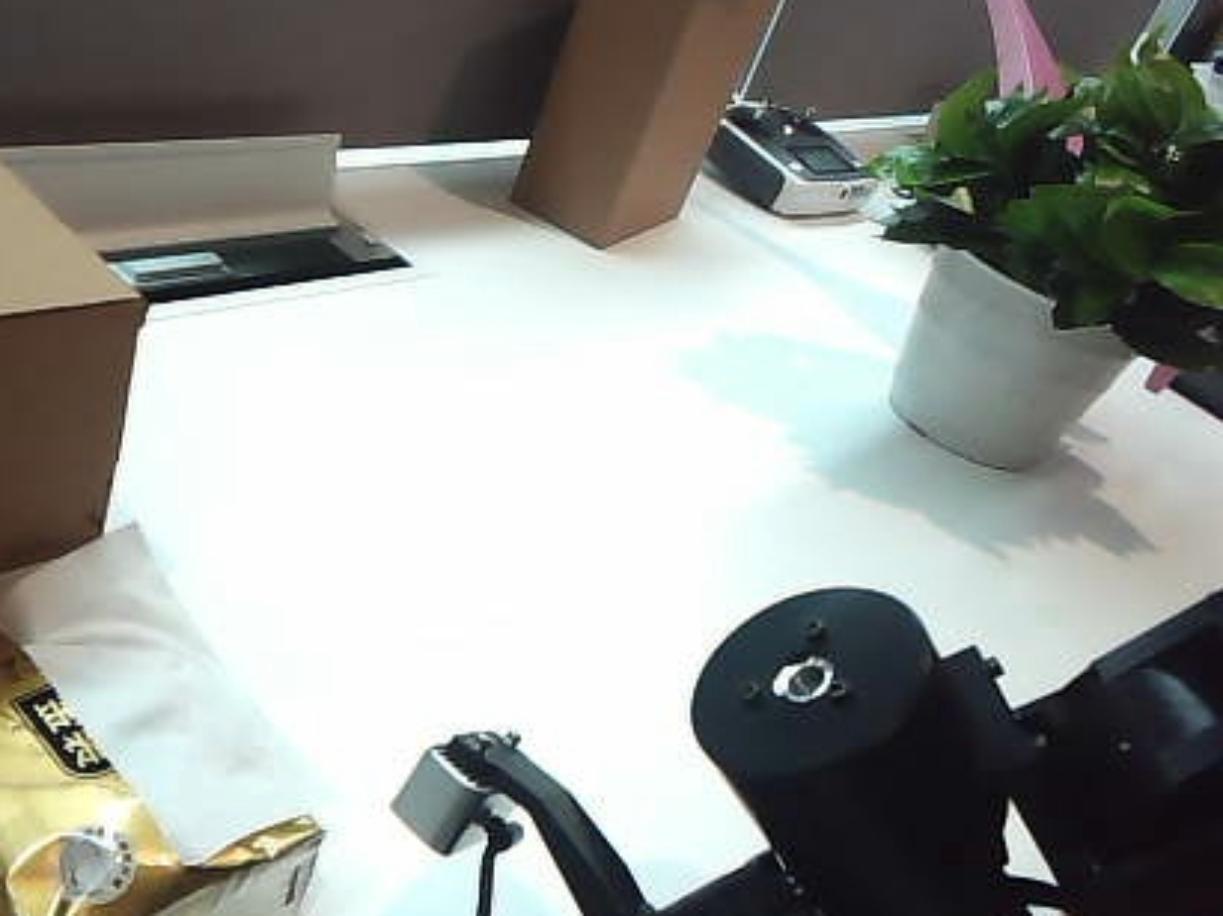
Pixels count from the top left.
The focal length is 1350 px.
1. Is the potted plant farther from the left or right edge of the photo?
Left
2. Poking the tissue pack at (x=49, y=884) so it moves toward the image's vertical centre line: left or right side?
Left
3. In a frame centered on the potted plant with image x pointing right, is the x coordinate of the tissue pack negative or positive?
Negative
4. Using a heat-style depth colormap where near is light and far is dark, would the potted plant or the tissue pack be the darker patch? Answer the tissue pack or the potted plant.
The potted plant
